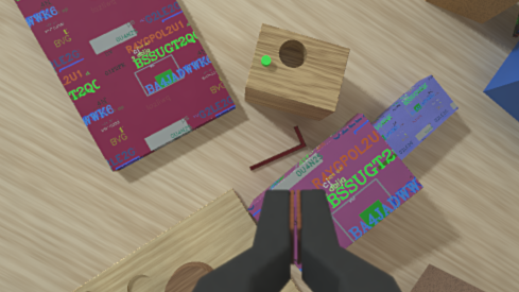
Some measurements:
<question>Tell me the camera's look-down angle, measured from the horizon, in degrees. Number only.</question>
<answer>86</answer>
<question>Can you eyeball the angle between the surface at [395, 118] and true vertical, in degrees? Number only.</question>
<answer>90</answer>
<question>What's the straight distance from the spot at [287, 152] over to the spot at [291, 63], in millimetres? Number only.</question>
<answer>92</answer>
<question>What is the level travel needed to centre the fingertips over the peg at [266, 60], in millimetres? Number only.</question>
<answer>106</answer>
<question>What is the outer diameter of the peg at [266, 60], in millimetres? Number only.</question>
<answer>8</answer>
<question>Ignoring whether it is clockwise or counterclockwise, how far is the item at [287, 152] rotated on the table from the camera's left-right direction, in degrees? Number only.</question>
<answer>24</answer>
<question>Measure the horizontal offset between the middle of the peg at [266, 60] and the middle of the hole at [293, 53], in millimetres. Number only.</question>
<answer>25</answer>
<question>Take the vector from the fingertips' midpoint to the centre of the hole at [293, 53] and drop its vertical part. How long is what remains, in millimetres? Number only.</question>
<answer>117</answer>
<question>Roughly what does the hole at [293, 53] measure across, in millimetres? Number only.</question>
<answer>25</answer>
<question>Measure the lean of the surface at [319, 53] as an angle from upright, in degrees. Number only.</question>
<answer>90</answer>
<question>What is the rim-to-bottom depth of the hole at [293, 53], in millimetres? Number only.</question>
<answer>20</answer>
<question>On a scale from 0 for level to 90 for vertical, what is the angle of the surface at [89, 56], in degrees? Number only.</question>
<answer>0</answer>
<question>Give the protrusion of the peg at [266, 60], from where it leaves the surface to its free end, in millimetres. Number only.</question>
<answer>6</answer>
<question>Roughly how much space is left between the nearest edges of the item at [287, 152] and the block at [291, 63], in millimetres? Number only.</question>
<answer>11</answer>
